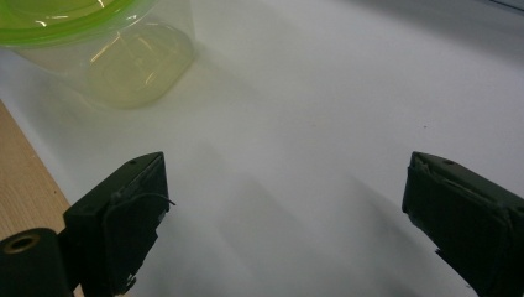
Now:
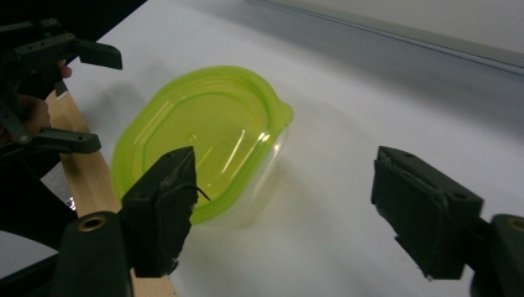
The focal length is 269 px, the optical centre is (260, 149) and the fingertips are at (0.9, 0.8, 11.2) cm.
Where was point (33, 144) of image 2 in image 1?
out of view
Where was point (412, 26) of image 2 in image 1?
out of view
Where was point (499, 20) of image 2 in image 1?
out of view
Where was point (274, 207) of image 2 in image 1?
[184, 87]
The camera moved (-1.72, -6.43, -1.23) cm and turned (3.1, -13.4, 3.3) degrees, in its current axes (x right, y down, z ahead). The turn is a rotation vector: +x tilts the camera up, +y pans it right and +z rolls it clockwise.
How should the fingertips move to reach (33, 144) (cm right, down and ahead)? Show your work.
Match in image 1: out of view, so can't triangulate
Depth by eye ~ 20.2 cm
Right of the camera ~ -17.2 cm
Down from the camera ~ -0.4 cm
Offset = (right, down, depth) - fingertips = (-17.2, -0.4, 20.2) - (0.9, 0.8, 11.2) = (-18.1, -1.2, 9.0) cm
Would the fingertips close on that exact spot? no
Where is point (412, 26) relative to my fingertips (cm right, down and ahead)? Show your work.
Match in image 1: out of view, so can't triangulate
Depth by eye ~ 19.6 cm
Right of the camera = (x - centre x) * depth / focal length = (412 - 260) * 19.6 / 269 = 11.1 cm
Down from the camera = (y - centre y) * depth / focal length = (26 - 149) * 19.6 / 269 = -9.0 cm
Offset = (right, down, depth) - fingertips = (11.1, -9.0, 19.6) - (0.9, 0.8, 11.2) = (10.2, -9.8, 8.4) cm
Would the fingertips close on that exact spot? no
